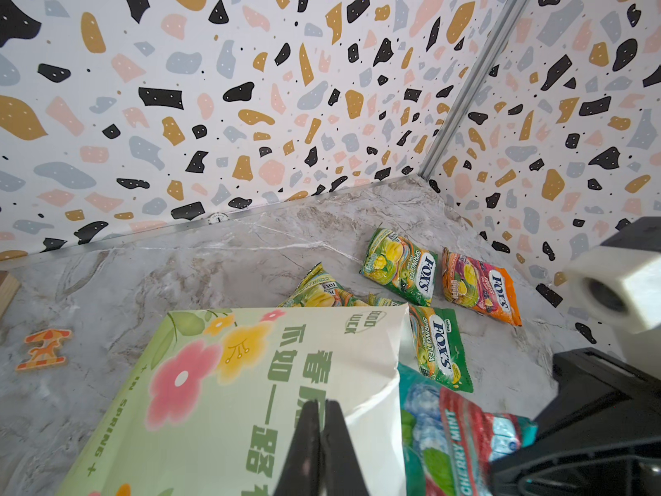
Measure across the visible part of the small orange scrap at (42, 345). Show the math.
Real size ≈ 4.5 cm
Endpoints: (41, 330), (45, 367)
Apparent size = sqrt((45 - 41)^2 + (367 - 330)^2) = 37 px
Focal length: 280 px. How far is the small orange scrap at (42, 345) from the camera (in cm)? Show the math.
Depth = focal length * real size / apparent size = 280 * 4.5 / 37 = 34.1 cm
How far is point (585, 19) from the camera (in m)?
0.513
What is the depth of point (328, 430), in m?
0.078
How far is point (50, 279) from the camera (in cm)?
39.8
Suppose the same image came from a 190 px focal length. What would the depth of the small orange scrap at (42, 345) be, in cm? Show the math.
Depth = focal length * real size / apparent size = 190 * 4.5 / 37 = 23.1 cm
